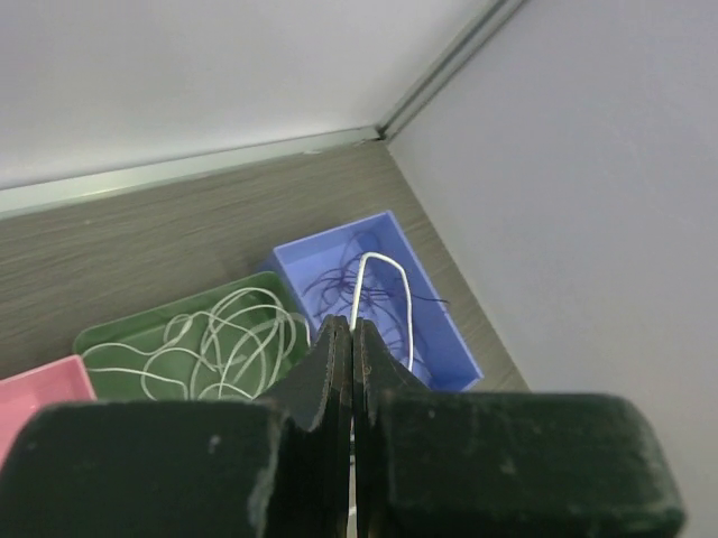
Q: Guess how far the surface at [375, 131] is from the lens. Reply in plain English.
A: I'd say 28.0 in.
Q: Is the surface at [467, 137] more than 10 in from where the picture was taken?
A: Yes.
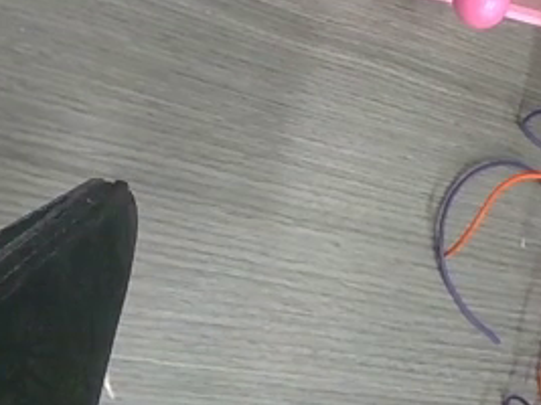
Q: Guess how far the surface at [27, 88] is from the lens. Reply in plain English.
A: I'd say 10.0 in.
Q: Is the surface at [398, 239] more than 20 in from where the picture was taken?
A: No.
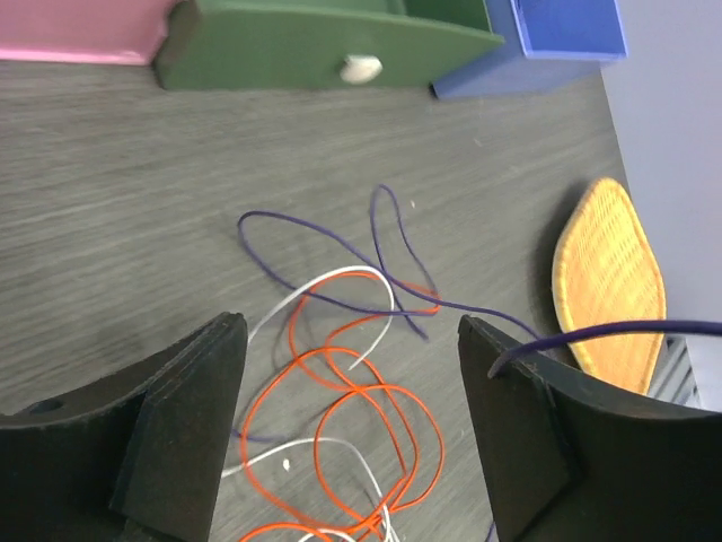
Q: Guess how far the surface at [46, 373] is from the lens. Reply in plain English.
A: I'd say 6.3 in.
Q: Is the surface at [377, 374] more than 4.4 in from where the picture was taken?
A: Yes.
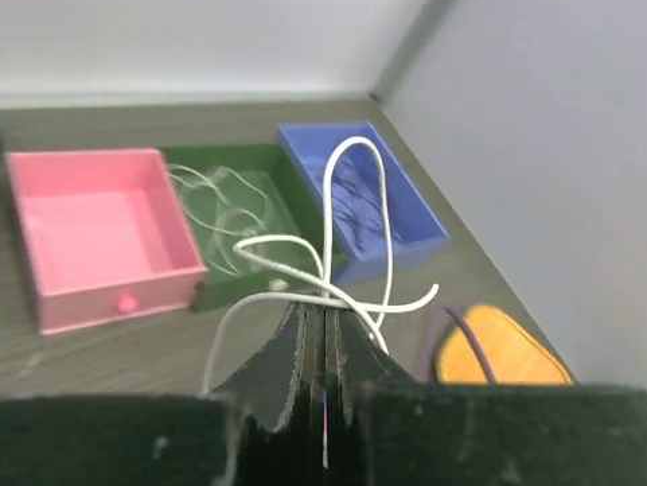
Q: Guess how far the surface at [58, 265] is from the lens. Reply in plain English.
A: I'd say 21.4 in.
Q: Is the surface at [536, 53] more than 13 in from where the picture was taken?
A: Yes.
